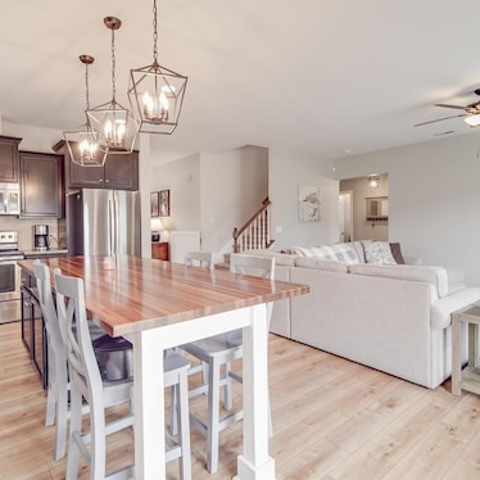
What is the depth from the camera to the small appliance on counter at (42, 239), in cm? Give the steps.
Edges: (40, 223), (42, 250)
Actual size parallel to the image plane ≈ 38.1 cm
Apparent size = √((42 − 40)² + (250 − 223)²) = 27 px
Focal length ≈ 330 px
Depth = focal length × actual size ÷ apparent size = 330 × 38.1 ÷ 27 = 465.7 cm
